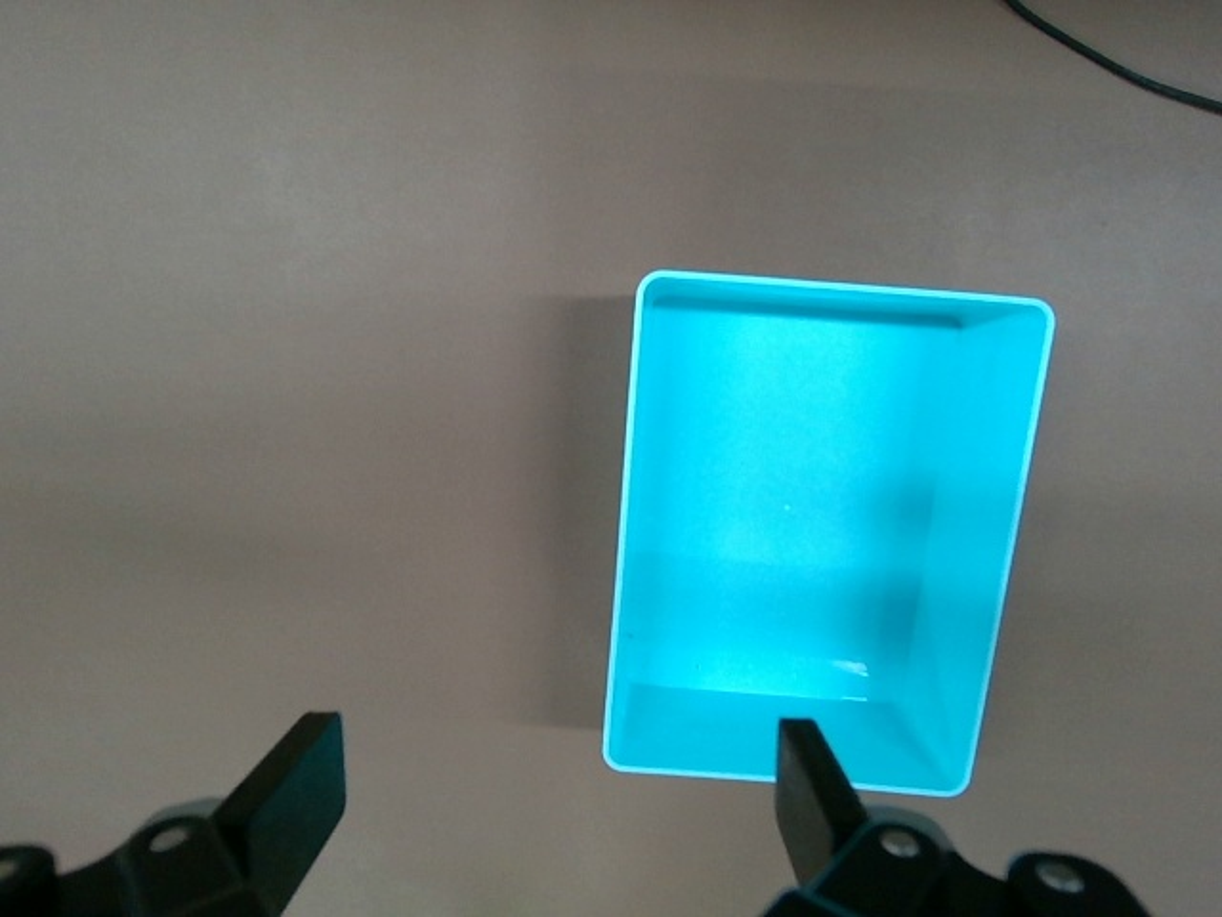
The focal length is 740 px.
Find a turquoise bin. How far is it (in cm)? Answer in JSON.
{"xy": [833, 434], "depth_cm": 53.4}
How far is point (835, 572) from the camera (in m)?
0.554
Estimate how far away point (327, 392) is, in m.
0.540
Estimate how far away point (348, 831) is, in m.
0.614
